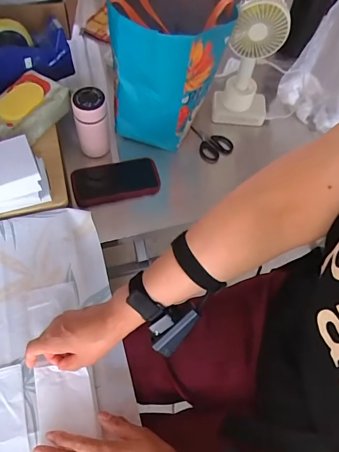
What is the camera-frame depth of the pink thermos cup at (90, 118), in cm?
71.2
